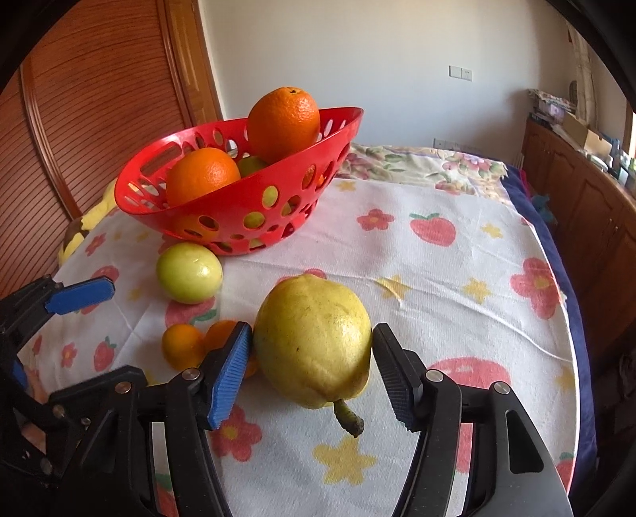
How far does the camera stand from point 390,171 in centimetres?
86.9

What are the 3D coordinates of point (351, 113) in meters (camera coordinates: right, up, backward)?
(0.038, 0.139, -0.196)

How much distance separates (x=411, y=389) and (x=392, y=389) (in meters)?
0.017

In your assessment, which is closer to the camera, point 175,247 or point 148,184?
point 175,247

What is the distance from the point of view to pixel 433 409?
58 millimetres

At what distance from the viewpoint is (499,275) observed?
16.5 centimetres

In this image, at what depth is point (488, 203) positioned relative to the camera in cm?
23.6

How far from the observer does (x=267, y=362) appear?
103mm

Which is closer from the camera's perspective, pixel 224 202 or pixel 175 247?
pixel 224 202

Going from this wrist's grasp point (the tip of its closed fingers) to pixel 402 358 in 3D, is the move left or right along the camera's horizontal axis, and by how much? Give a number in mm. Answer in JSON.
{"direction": "right", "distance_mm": 34}

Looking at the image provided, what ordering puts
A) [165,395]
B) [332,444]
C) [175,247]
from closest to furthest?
[165,395]
[332,444]
[175,247]

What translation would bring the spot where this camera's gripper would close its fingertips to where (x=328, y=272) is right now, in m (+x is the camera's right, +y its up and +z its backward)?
(0.012, 0.029, -0.065)

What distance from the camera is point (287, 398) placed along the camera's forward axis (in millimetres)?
103

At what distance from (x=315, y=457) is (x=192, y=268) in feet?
0.473

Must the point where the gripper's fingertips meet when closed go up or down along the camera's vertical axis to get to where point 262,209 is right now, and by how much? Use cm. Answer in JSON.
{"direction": "up", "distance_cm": 7.0}

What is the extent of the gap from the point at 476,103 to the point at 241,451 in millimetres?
2035

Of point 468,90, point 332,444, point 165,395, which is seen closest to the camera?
point 165,395

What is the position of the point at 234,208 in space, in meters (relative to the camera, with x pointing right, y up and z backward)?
(-0.044, 0.032, -0.134)

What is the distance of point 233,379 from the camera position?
0.087 metres

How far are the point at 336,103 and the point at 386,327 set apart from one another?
1907 millimetres

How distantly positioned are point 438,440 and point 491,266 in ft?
0.604

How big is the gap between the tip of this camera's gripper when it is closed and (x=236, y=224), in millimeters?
82

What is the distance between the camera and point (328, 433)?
111mm

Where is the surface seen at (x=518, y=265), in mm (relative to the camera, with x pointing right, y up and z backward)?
(193, -2, -167)

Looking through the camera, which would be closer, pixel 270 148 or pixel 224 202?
pixel 224 202

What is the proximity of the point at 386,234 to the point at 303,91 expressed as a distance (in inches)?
6.45

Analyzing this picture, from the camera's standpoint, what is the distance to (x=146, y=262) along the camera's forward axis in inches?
9.24
